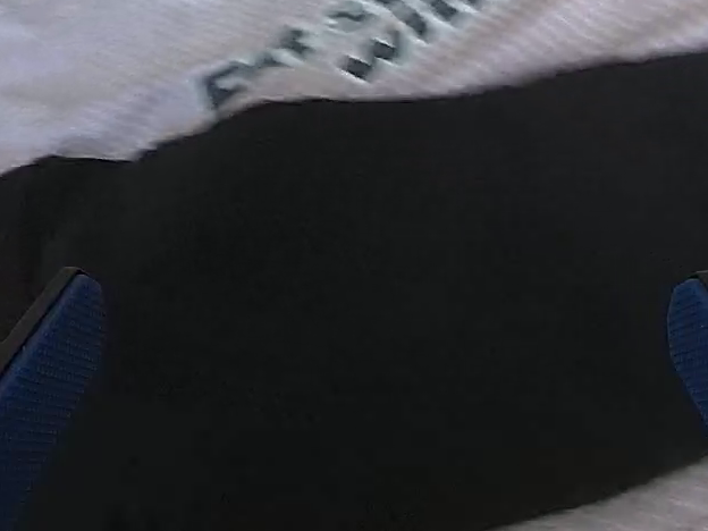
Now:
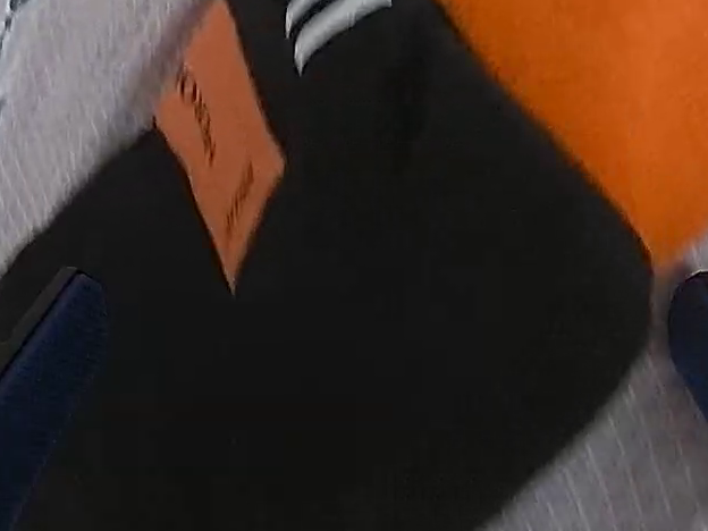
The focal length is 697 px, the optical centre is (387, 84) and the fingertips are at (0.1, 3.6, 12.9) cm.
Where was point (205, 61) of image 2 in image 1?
out of view
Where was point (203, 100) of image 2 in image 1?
out of view
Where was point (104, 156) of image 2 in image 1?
[706, 44]
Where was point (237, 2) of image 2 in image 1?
out of view
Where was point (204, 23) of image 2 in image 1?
out of view
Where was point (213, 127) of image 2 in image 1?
out of view
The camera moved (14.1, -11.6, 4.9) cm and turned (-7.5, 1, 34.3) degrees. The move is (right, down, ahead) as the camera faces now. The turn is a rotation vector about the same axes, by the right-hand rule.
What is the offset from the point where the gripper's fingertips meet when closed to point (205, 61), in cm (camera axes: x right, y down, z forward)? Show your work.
Match in image 1: out of view, so can't triangulate
Estimated depth ≈ 14.4 cm
Right of the camera = (x − centre x) × depth ÷ focal length = (205 − 387) × 14.4 ÷ 697 = -3.8 cm
Down from the camera = (y − centre y) × depth ÷ focal length = (61 − 84) × 14.4 ÷ 697 = -0.5 cm
From the fingertips = (right, down, depth) − fingertips = (-3.8, -0.5, 14.4) − (0.1, 3.6, 12.9) = (-3.9, -4.1, 1.5) cm
Between the fingers? no
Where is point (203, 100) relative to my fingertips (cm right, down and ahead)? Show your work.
Match in image 1: out of view, so can't triangulate
Estimated depth ≈ 14.3 cm
Right of the camera = (x − centre x) × depth ÷ focal length = (203 − 387) × 14.3 ÷ 697 = -3.8 cm
Down from the camera = (y − centre y) × depth ÷ focal length = (100 − 84) × 14.3 ÷ 697 = 0.3 cm
From the fingertips = (right, down, depth) − fingertips = (-3.8, 0.3, 14.3) − (0.1, 3.6, 12.9) = (-3.9, -3.3, 1.4) cm
Between the fingers? no
